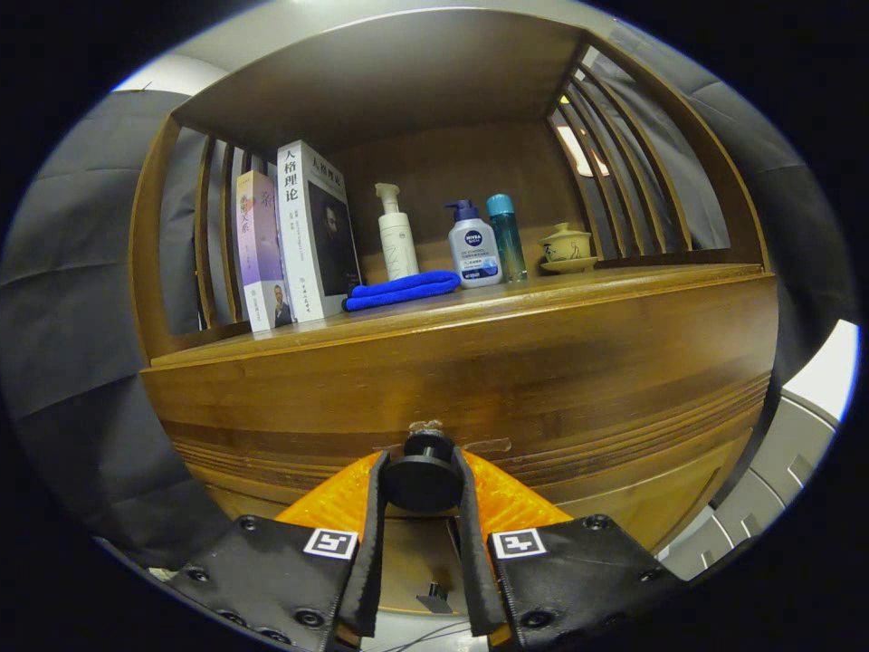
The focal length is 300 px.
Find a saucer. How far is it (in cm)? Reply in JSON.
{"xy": [563, 265], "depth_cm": 36.3}
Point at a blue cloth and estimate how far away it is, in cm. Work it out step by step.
Pixel: (426, 283)
Endpoints: (344, 300), (459, 277)
Span in pixels = sqrt((459 - 344)**2 + (300 - 277)**2) = 117 px
Actual span ~ 13.3 cm
Distance = focal length * actual span / span in pixels = 300 * 13.3 / 117 = 34.1 cm
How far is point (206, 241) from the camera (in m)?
0.270
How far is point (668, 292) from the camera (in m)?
0.114
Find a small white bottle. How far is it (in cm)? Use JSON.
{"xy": [471, 236], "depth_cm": 35.2}
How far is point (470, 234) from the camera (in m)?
0.352
